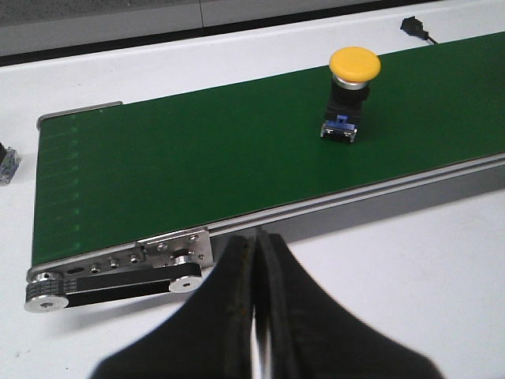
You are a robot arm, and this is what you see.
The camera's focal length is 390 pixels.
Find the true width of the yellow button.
Around 0.036 m
